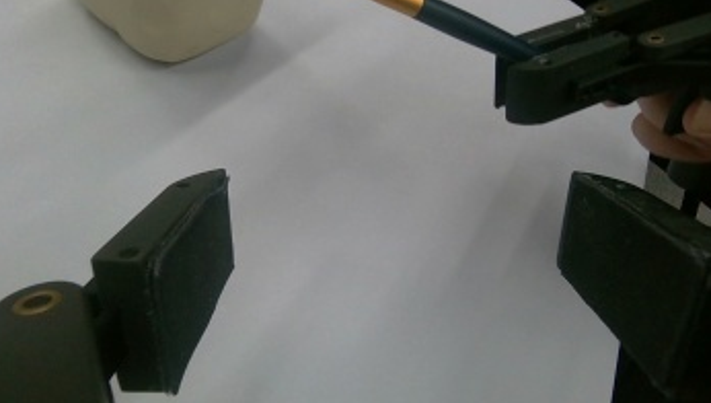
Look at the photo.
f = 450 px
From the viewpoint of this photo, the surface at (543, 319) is 24.1 cm away.
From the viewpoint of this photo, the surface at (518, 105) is 15.1 cm away.
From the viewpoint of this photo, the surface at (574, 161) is 31.8 cm away.
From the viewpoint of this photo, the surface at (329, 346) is 19.2 cm away.
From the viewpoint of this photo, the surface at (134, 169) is 20.0 cm away.
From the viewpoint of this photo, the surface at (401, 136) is 27.0 cm away.
